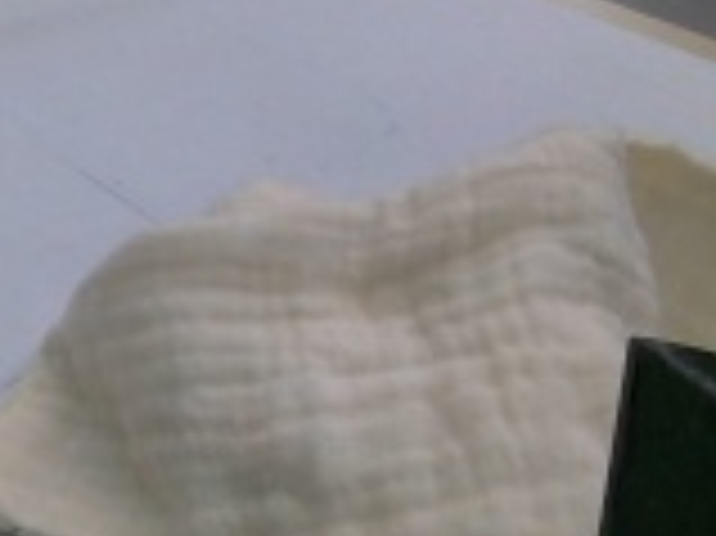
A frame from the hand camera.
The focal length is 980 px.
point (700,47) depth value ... 54.0cm
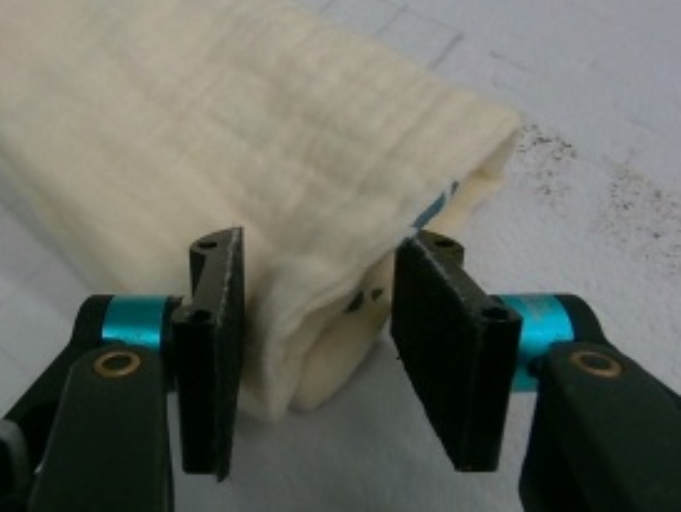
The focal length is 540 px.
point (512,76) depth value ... 15.3cm
